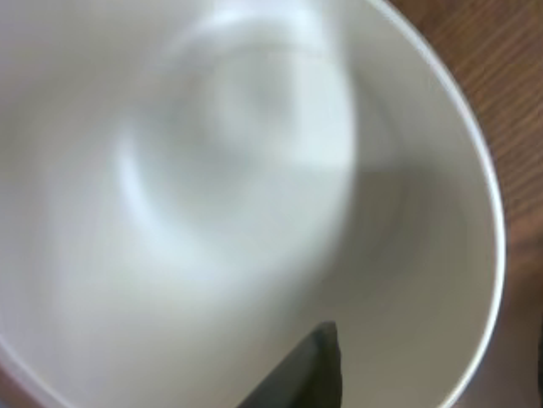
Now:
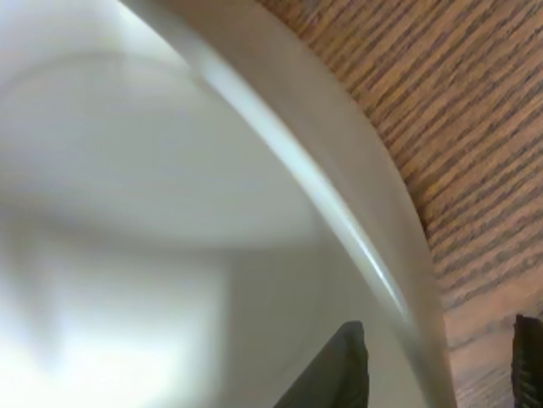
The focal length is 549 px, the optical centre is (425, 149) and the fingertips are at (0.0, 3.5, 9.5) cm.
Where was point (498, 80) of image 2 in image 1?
[519, 93]
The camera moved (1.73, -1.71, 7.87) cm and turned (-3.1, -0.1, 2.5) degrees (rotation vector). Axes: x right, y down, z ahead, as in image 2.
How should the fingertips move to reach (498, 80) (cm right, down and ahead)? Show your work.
Match in image 1: (519, 93)
Lens distortion: small
With the camera's turn undone = (519, 93) rotated by (3.1, 0.1, -2.5) degrees = (517, 59)
Disparity in y = 59 - 80 = -21 px
Pixels from centre = 59 - 149 = -90 px
Depth = (focal length * move down - pixels from centre * move ahead) / disparity = (549 * (-1.71) - (-90) * 7.87) / (-21) = (-938.79 - (-708.3)) / (-21) = -230.49 / (-21) = 11.0 cm
Right of the camera = (x - centre x) * depth / focal length = (498 - 425) * 11.0 / 549 = 1.5 cm
Down from the camera = (y - centre y) * depth / focal length = (80 - 149) * 11.0 / 549 = -1.4 cm
From the fingertips = (right, down, depth) - fingertips = (1.5, -1.4, 11.0) - (0.0, 3.5, 9.5) = (1.5, -4.9, 1.5) cm
Between the fingers? no
